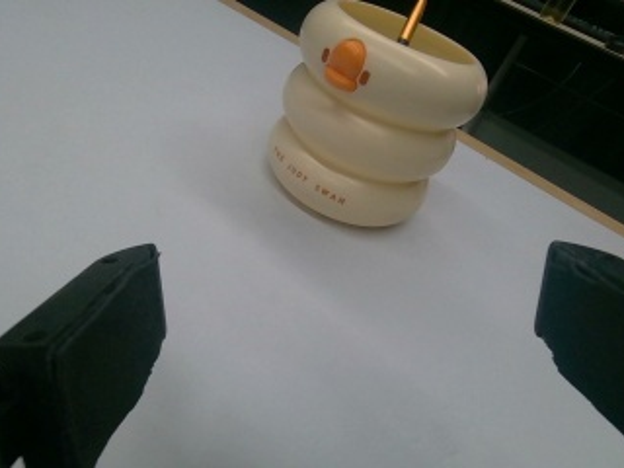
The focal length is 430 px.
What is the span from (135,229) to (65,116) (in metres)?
0.10

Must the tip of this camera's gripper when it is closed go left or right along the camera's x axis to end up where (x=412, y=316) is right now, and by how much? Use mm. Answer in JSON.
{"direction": "right", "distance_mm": 41}

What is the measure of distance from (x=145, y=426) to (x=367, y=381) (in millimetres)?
86

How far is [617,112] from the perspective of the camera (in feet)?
4.82

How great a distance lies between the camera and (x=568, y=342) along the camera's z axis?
82 mm

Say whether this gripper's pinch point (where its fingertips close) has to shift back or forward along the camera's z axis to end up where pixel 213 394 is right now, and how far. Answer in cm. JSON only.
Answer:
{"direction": "forward", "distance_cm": 3.6}

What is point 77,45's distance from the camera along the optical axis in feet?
1.00

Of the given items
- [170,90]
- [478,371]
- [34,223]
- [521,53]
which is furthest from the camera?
[521,53]

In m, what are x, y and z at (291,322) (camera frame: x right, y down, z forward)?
(-0.009, 0.038, 0.183)

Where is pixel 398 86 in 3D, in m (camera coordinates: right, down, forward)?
(0.039, -0.066, 0.189)

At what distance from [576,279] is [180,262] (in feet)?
0.50

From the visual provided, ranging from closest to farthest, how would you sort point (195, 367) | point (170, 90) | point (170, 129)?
1. point (195, 367)
2. point (170, 129)
3. point (170, 90)

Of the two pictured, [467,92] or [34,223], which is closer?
[34,223]

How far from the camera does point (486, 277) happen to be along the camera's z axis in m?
0.26

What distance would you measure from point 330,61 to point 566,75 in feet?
5.50

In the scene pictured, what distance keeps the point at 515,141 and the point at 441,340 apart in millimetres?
1659

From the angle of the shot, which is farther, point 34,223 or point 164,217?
point 164,217

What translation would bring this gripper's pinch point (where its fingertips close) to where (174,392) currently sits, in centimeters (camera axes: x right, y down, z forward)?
(-5.6, 4.8, 3.2)

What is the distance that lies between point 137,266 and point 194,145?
0.630ft

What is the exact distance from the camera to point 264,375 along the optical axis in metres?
0.16

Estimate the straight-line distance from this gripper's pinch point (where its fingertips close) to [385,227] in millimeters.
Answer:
154

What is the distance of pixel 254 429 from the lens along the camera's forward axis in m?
0.14

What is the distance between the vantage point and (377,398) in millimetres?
169

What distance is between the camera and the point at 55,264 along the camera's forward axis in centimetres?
16.6

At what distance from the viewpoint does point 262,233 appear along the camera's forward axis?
220mm

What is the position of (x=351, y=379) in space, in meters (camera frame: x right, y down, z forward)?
(0.016, 0.059, 0.172)

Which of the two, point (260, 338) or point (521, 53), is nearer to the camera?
point (260, 338)
